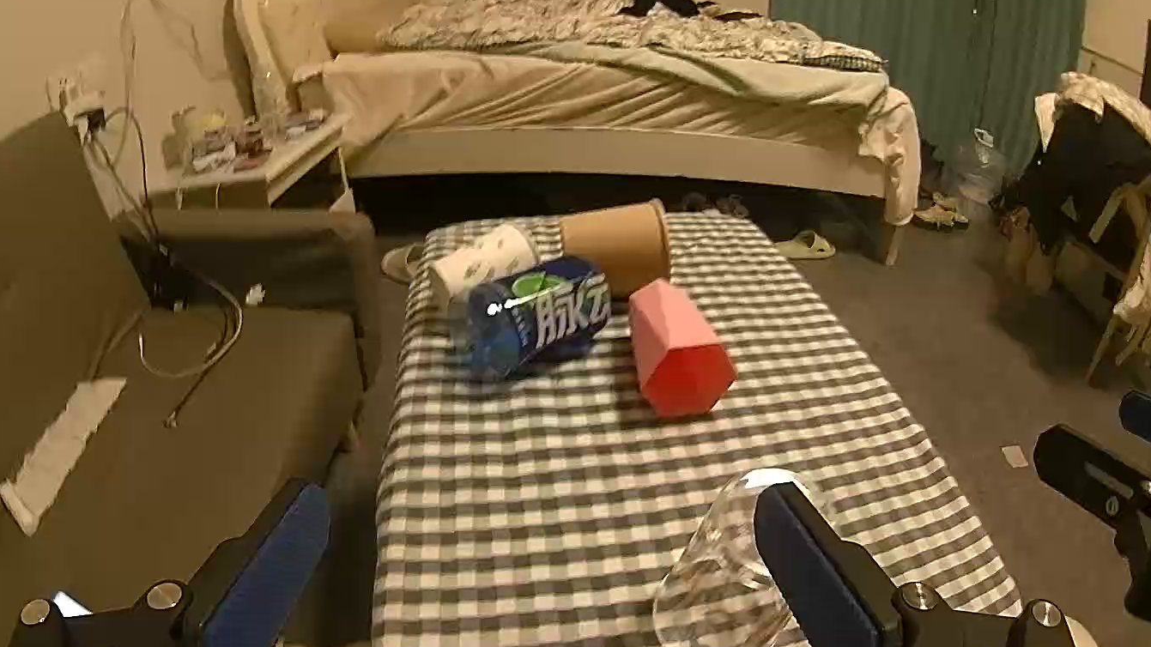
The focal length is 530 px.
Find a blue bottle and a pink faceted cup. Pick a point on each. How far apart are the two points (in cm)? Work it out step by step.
Blue bottle: pixel (533, 327), depth ≈ 36.5 cm
Pink faceted cup: pixel (681, 356), depth ≈ 33.0 cm
Offset in the image plane ≈ 9.7 cm
Depth offset = 36.5 − 33.0 = 3.5 cm
Straight-line distance = √(offset in the image plane² + depth offset²) = √(9.7² + 3.5²) = 10.3 cm
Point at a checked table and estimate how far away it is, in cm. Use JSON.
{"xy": [560, 520], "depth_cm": 29.4}
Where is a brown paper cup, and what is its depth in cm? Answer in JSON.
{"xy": [614, 244], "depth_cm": 42.7}
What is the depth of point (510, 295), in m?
0.364
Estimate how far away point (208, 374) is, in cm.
69.1
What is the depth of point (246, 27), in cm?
112.8
